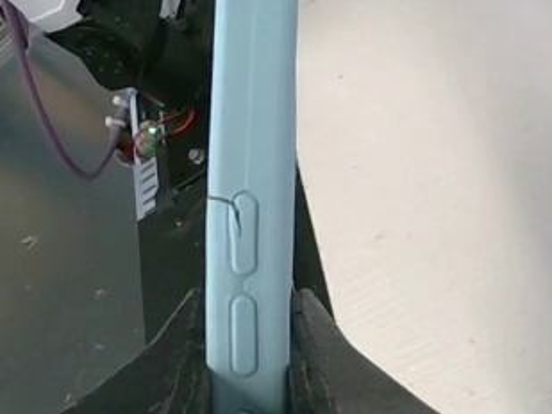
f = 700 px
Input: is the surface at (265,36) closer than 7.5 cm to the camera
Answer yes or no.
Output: No
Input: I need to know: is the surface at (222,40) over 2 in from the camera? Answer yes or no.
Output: Yes
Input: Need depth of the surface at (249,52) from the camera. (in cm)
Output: The surface at (249,52) has a depth from the camera of 10.1 cm.
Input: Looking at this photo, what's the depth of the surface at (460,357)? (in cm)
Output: The distance between the lens and the surface at (460,357) is 37.9 cm.
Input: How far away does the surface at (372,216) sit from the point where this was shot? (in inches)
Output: The surface at (372,216) sits 17.7 in from the camera.
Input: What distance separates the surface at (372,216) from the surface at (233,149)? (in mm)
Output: A string stretched from the surface at (372,216) to the surface at (233,149) would measure 357 mm.
